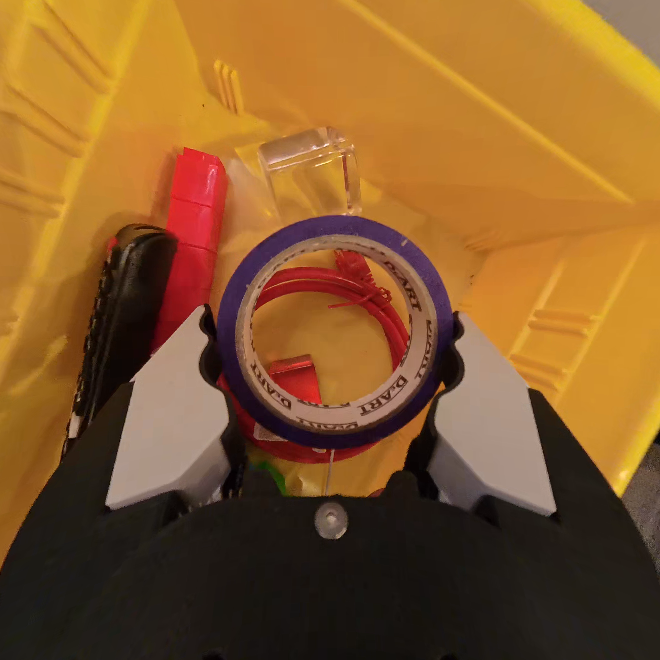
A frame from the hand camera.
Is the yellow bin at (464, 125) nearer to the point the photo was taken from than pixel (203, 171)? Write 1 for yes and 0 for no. 1
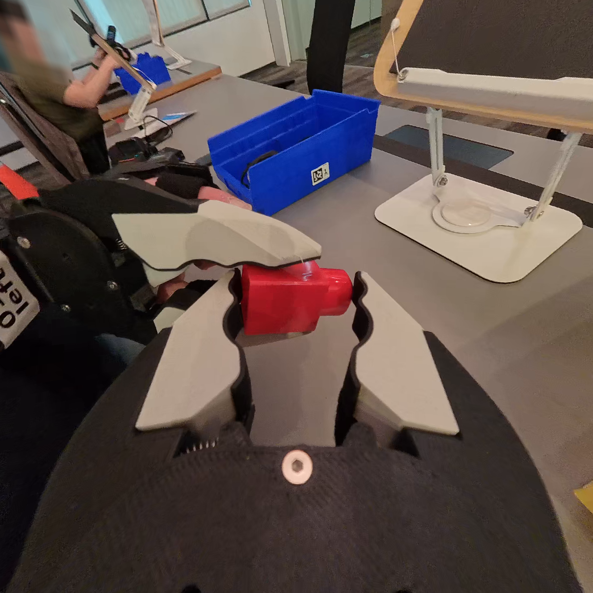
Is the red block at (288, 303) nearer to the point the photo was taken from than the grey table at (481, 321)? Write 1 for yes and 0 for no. 1
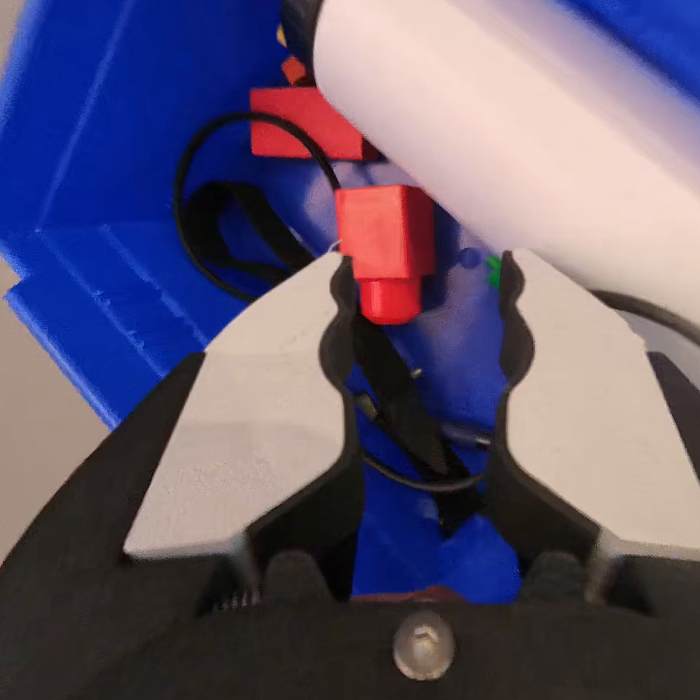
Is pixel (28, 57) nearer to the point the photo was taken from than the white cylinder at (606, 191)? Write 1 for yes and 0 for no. 0
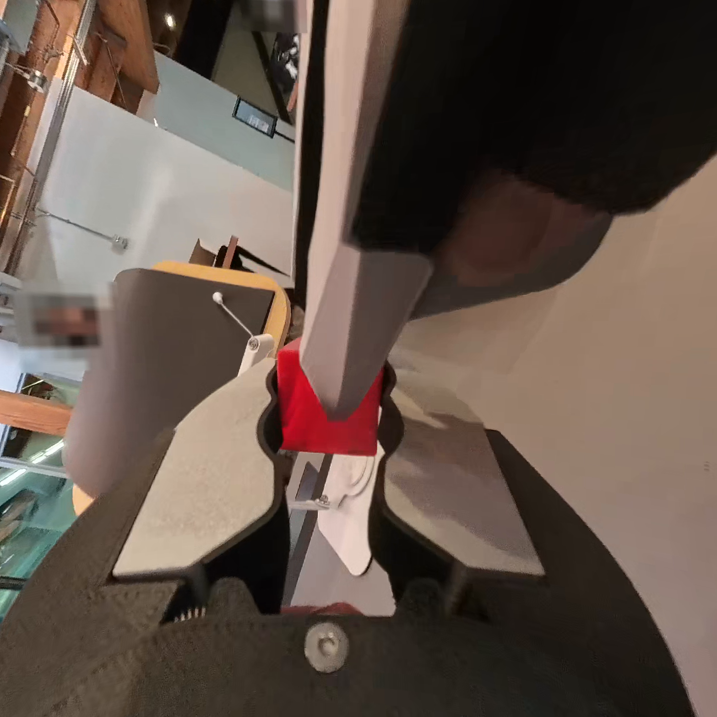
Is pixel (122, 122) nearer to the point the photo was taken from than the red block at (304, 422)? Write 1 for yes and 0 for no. 0
